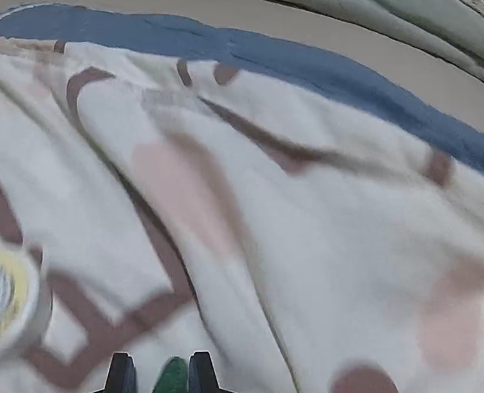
**What distance separates the spot at x=432, y=37 from the camera?
(A) 164 mm (B) 344 mm**
B

**Measure how far the spot at x=432, y=37 and the spot at x=249, y=313 are from each other.
(A) 390 mm (B) 788 mm (C) 1596 mm**
A

**What's the z-distance of the spot at x=9, y=286 from the camera?
(A) 67 mm (B) 195 mm (C) 39 mm (D) 114 mm**
D

**Can you tell me which is farther away, the spot at x=358, y=44 or the spot at x=424, y=338?
(A) the spot at x=358, y=44 (B) the spot at x=424, y=338**
A

**Estimate depth: the spot at x=94, y=138.
(A) 166 mm (B) 510 mm (C) 291 mm (D) 892 mm**
A

**Estimate the camera's range to the spot at x=93, y=133.
(A) 360 mm (B) 36 mm (C) 167 mm (D) 78 mm**
C

